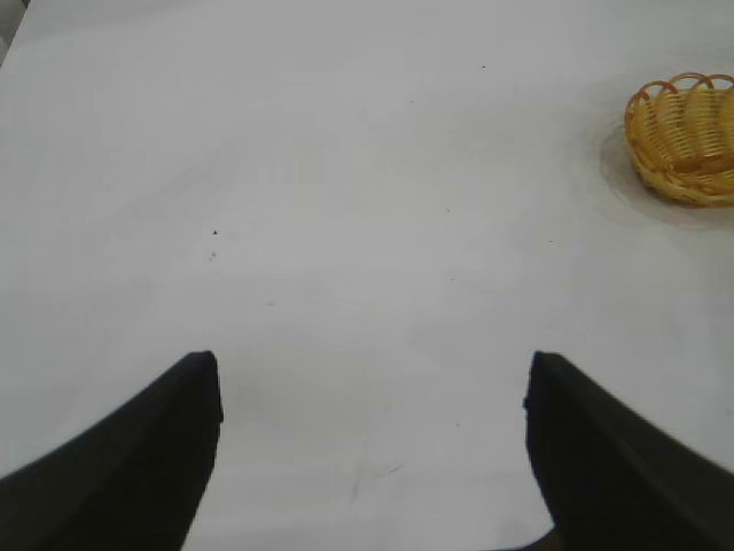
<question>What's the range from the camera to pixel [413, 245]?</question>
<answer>17.6 in</answer>
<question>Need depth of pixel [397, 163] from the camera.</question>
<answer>19.6 in</answer>
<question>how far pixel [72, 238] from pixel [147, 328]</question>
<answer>4.1 in</answer>
